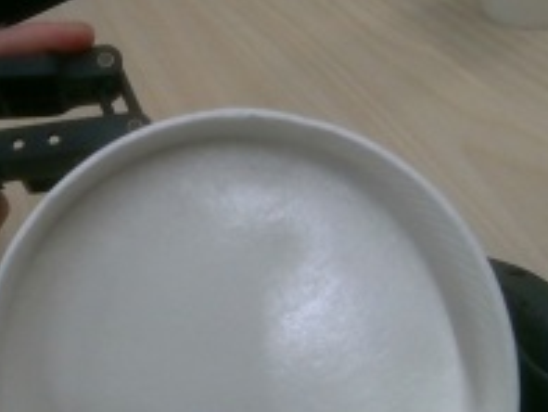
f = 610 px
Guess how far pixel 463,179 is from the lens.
28.3 cm
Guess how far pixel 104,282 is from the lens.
7.3 cm
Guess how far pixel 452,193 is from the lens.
27.8 cm
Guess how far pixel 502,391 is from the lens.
7.5 cm
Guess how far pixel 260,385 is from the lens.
7.3 cm
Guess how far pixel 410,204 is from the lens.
7.9 cm
